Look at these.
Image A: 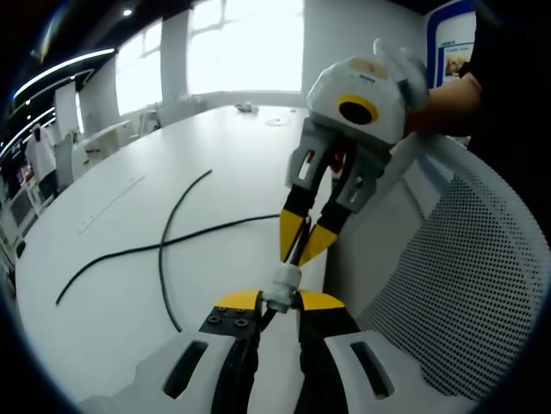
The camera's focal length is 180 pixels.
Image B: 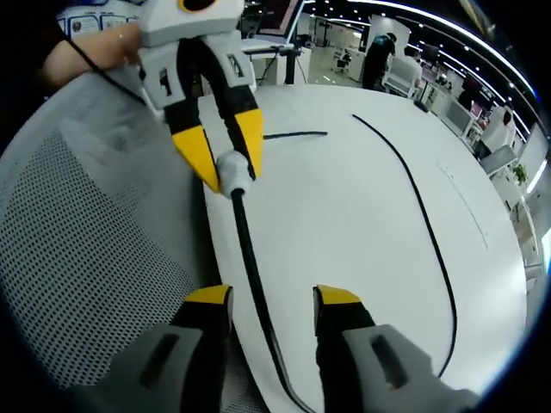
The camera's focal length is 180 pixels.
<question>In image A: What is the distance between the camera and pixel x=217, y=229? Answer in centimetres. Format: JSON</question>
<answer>{"result_cm": 31.5}</answer>
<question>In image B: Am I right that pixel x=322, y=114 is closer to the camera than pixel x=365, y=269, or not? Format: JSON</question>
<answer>{"result": false}</answer>
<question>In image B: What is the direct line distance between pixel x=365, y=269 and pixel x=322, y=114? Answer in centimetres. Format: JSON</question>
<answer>{"result_cm": 36.9}</answer>
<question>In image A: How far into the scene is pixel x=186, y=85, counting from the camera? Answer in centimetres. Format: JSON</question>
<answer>{"result_cm": 194.1}</answer>
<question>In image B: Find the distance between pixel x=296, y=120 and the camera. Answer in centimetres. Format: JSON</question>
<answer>{"result_cm": 36.8}</answer>
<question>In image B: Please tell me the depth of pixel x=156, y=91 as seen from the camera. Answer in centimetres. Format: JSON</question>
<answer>{"result_cm": 8.3}</answer>
